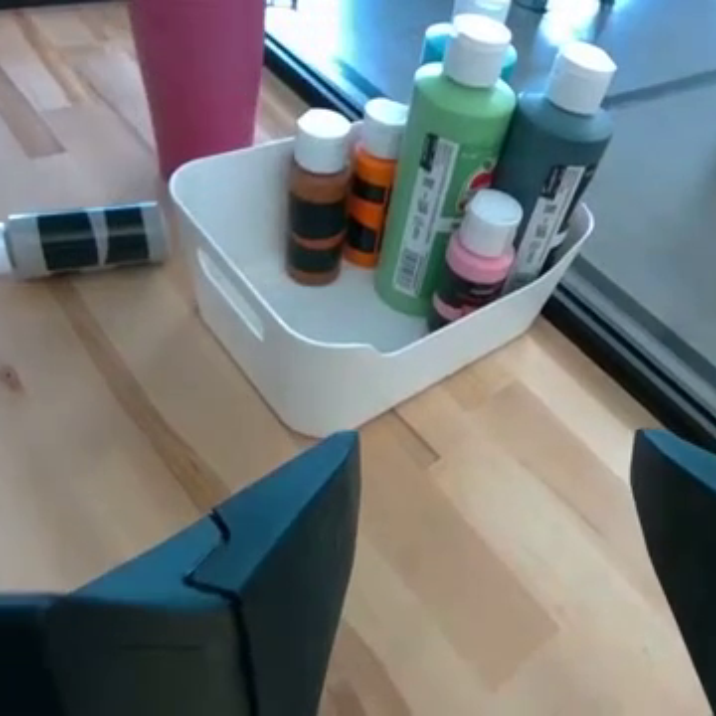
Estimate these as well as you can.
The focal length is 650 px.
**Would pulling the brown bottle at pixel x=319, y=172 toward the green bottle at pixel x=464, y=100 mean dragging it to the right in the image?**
yes

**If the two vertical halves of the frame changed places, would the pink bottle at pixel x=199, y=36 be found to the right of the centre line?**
yes

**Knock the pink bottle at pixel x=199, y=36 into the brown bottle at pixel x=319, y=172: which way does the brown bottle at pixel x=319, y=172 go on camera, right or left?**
right

